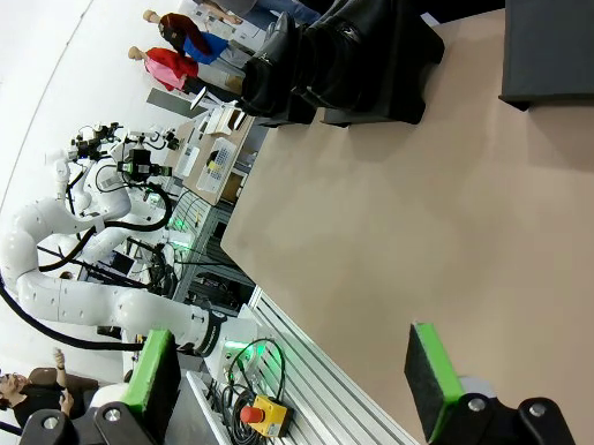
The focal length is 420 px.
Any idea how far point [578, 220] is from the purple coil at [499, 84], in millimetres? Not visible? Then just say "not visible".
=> not visible
